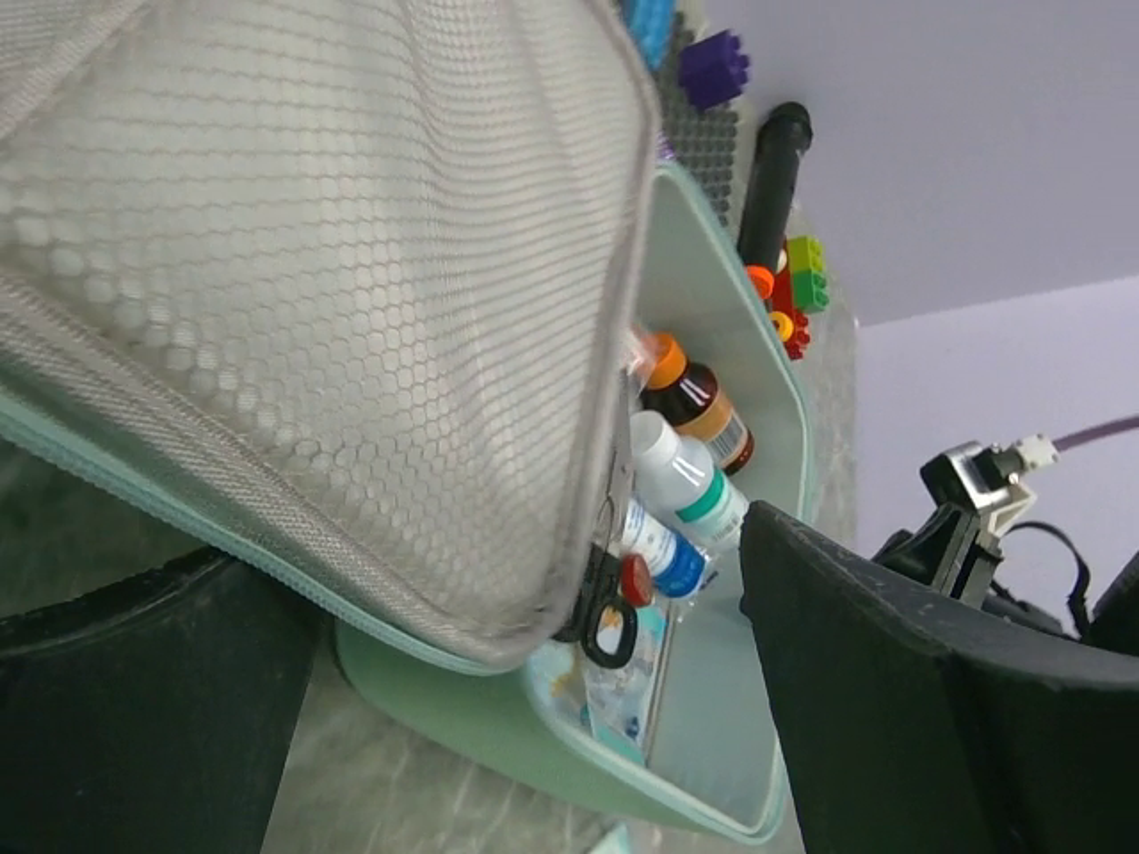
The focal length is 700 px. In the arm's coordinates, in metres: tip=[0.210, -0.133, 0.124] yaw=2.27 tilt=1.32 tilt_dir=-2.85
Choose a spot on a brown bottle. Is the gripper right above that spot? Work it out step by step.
Brown bottle: pixel (682, 390)
Spot straight below the gripper: (492, 516)
Gap right in the image ≈ 0.232 m
Gap up in the image ≈ 0.092 m
Image right, in the arm's axes = (cos(yaw), sin(yaw)) = (cos(2.27), sin(2.27)) = (-0.644, 0.765)
Image up, in the arm's axes = (-sin(yaw), cos(yaw)) = (-0.765, -0.644)
Move = gap right × image right + gap up × image up = 0.232 × (-0.644, 0.765) + 0.092 × (-0.765, -0.644) = (-0.220, 0.118) m
Goal = tip + move = (0.210, -0.133) + (-0.220, 0.118) = (-0.010, -0.015) m
Distance to move = √((-0.220)² + 0.118²) = 0.250 m
Lined up (within 0.02 m)? 0.250 ≥ 0.02, so no
